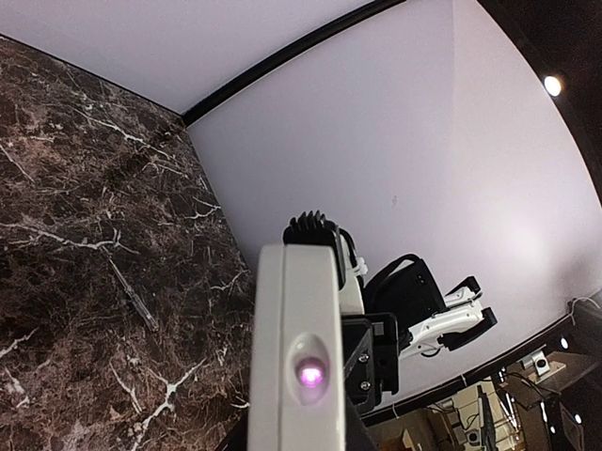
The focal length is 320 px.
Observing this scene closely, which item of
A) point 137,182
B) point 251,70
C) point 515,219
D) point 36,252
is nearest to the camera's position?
point 36,252

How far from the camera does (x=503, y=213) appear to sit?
0.685 meters

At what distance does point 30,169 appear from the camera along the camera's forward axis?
0.315 meters

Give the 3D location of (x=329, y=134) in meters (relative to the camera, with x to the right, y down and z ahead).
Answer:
(0.095, -0.238, 0.813)

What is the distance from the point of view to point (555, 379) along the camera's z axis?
54.5cm

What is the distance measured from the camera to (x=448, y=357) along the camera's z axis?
0.722 m

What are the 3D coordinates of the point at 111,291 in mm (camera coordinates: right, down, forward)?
(-237, 85, 371)

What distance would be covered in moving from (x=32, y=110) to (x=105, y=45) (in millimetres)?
247

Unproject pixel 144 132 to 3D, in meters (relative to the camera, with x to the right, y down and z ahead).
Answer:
(-0.320, -0.204, 0.625)

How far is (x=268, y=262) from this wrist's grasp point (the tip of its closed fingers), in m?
0.049

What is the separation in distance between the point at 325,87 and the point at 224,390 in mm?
755

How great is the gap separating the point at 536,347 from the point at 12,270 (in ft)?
3.442

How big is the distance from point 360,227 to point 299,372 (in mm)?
751

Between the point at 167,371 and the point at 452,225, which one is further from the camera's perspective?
the point at 452,225

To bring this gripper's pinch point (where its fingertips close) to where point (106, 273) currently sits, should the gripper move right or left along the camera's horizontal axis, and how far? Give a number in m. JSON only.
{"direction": "left", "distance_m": 0.249}

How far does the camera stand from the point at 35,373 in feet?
0.720

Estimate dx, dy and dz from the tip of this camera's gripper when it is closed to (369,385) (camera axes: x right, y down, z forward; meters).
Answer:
(0.049, 0.053, 0.104)

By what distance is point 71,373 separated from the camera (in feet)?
0.846

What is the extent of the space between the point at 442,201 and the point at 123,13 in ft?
2.661

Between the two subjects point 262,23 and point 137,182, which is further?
point 262,23

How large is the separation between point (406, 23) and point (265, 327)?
0.959 metres

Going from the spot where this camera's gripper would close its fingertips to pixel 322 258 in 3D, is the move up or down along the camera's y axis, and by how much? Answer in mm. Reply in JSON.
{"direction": "up", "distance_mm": 46}

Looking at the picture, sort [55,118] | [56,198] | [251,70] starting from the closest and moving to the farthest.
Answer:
[56,198] → [55,118] → [251,70]

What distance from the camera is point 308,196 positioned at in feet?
2.722

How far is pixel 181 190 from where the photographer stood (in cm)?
66.4

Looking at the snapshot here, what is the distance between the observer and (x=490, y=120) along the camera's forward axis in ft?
2.265
